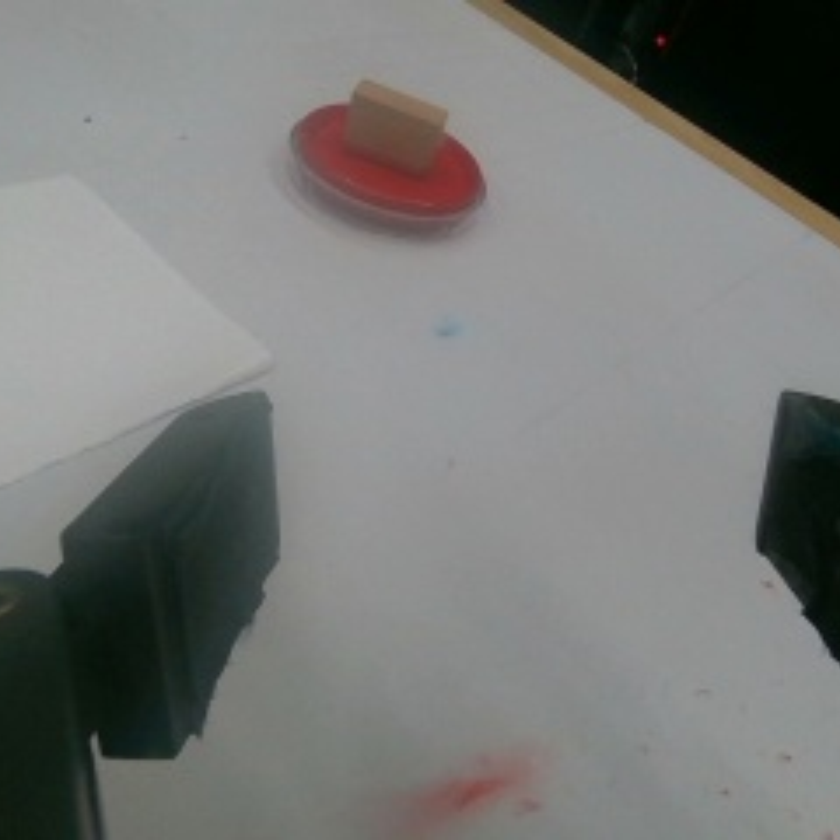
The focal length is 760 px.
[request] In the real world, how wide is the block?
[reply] 2.4 cm.
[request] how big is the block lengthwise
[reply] 3.6 cm.
